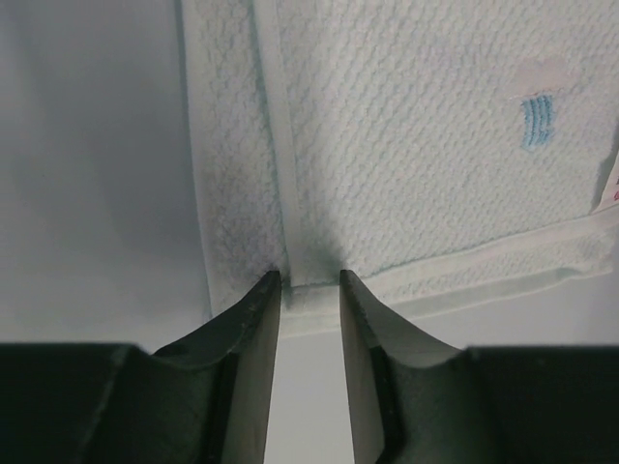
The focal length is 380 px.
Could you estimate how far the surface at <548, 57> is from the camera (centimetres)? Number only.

15.5

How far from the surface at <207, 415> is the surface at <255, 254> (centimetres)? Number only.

9.3

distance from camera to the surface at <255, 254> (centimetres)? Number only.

15.0

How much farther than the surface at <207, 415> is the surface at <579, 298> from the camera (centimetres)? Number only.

19.2

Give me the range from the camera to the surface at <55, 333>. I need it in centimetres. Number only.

13.3

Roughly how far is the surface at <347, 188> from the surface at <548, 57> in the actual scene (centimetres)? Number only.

10.0

